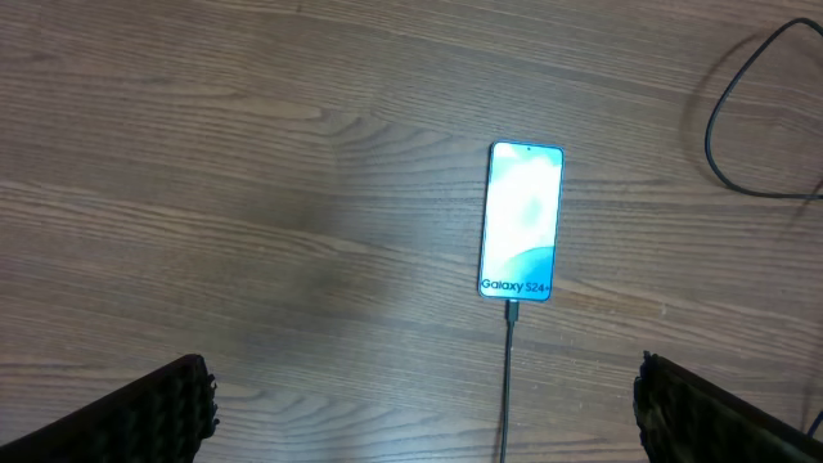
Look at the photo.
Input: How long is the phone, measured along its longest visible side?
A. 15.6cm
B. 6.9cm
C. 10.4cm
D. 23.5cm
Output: A. 15.6cm
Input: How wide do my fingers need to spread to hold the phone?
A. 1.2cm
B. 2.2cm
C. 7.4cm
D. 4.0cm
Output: C. 7.4cm
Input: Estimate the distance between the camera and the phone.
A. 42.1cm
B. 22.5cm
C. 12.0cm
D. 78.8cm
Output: A. 42.1cm
